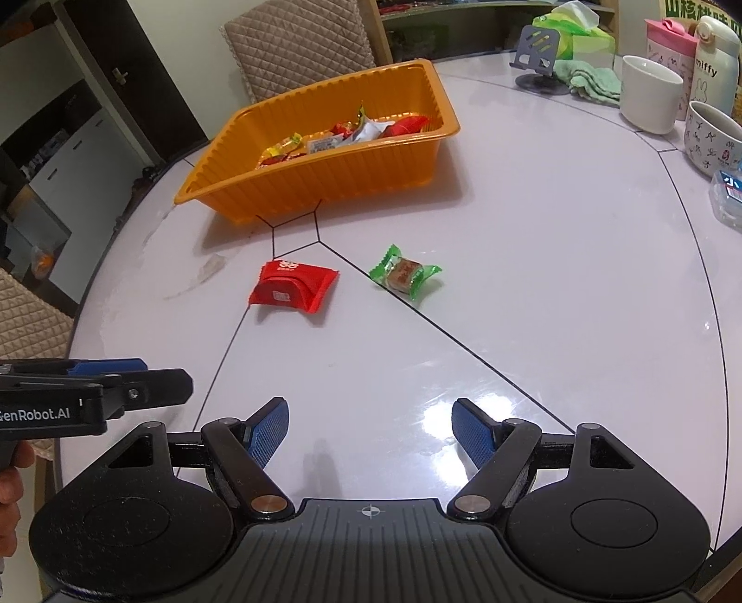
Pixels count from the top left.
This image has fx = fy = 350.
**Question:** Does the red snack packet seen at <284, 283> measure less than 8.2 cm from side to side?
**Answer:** Yep

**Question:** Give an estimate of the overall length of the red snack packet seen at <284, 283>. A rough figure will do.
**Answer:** About 5 cm

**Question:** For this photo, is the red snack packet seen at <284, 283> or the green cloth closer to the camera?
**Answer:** The red snack packet

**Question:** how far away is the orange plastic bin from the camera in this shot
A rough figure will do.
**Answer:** About 36 cm

